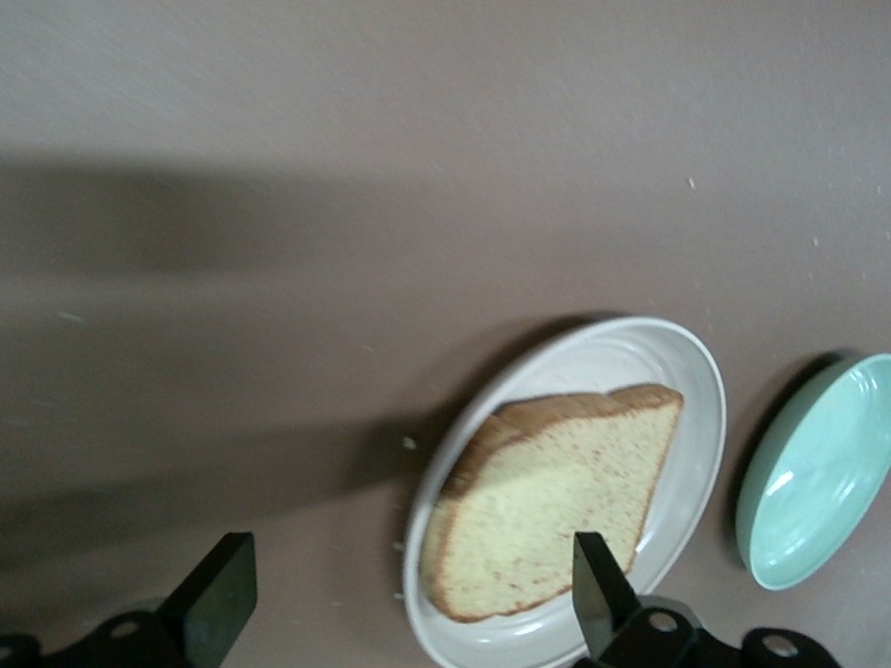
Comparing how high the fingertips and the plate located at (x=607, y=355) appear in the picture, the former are lower.
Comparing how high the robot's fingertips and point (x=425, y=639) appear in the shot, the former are higher.
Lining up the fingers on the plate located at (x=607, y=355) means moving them 8.8 cm to the right and 4.6 cm up.
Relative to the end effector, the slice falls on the right.
